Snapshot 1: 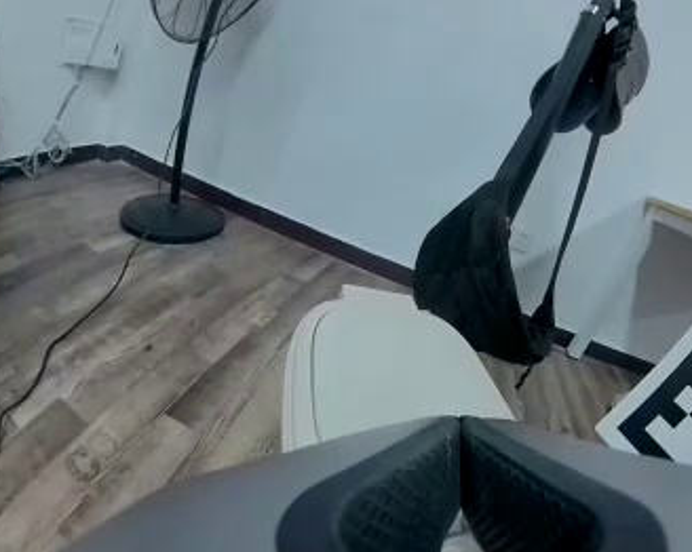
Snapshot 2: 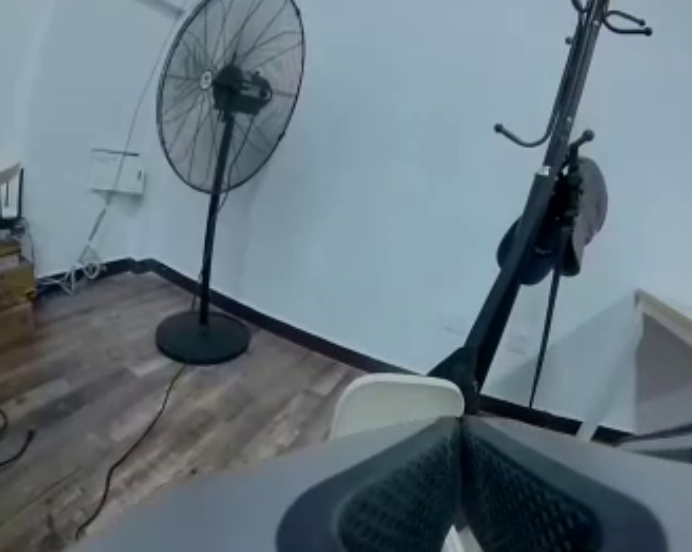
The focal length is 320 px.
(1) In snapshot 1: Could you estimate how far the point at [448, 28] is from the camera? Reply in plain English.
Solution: Somewhere near 94.2 centimetres.
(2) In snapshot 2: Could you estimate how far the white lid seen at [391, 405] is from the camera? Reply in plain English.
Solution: The camera is 44.5 centimetres from the white lid seen at [391, 405].
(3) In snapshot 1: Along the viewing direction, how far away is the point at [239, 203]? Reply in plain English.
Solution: Estimated at 152.3 centimetres.
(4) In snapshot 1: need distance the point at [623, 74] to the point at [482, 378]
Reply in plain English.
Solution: My estimate is 66.0 centimetres.
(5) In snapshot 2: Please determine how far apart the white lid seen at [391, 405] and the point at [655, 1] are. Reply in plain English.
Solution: They're about 179.4 centimetres apart.
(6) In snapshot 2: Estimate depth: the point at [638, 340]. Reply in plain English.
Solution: Roughly 92.2 centimetres from the viewpoint.
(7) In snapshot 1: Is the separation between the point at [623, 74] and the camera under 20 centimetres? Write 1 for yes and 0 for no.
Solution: 0
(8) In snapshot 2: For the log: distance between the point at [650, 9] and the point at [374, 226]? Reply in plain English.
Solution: 157.1 centimetres
